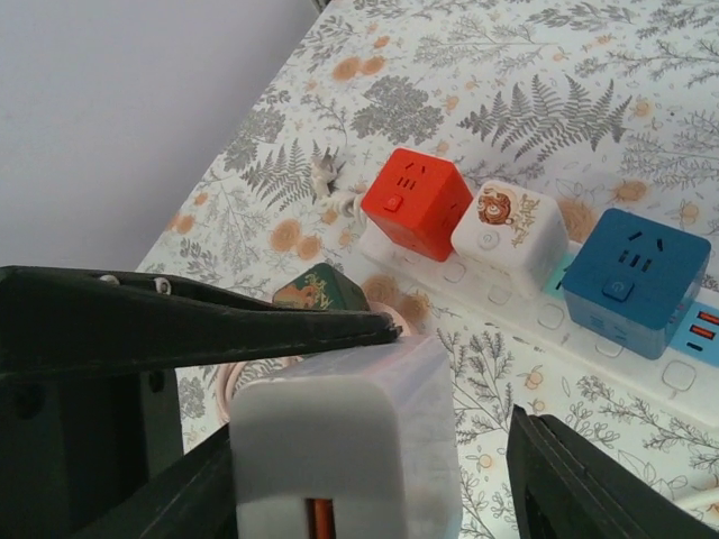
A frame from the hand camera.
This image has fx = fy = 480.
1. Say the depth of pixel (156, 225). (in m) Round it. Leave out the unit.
0.70
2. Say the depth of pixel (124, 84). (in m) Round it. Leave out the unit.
0.61
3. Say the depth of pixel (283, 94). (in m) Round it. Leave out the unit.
0.66
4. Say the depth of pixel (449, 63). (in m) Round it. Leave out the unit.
0.53
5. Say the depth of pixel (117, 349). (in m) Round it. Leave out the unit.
0.09
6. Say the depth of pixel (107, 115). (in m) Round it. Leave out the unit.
0.61
